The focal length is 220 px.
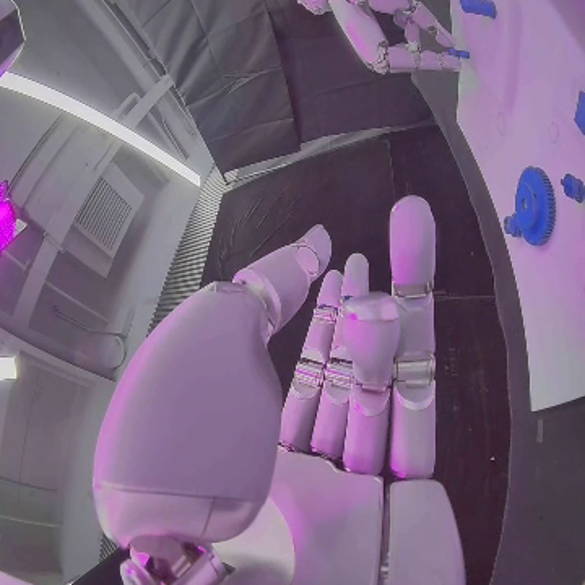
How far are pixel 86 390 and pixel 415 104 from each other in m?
2.472

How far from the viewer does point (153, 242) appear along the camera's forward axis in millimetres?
1490

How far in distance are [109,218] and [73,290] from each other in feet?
1.655

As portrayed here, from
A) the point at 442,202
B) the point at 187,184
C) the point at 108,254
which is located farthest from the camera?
the point at 187,184

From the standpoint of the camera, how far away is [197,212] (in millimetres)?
1466

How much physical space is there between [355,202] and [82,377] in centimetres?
181.6

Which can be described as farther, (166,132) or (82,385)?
(166,132)

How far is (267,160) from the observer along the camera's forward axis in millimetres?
1332

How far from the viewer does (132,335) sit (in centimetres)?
111.7

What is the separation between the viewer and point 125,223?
139.8 centimetres

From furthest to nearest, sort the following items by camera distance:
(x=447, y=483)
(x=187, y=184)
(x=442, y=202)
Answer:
(x=187, y=184)
(x=442, y=202)
(x=447, y=483)

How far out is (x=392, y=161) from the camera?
95.7 centimetres

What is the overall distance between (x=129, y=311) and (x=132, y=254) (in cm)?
44.3

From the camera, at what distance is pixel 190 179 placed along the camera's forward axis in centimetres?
159.7

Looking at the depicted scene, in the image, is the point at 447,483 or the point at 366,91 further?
the point at 366,91

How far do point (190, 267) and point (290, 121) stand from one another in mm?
887

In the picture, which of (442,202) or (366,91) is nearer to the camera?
(442,202)

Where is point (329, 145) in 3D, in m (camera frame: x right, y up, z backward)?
(0.227, 0.700, -1.221)

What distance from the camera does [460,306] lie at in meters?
0.636

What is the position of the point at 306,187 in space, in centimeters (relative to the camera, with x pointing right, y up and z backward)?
(7.6, 42.9, -109.6)

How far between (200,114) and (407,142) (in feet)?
3.737

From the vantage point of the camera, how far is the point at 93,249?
1171 millimetres

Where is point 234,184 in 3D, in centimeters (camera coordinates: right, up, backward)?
(-37.6, 59.3, -140.7)
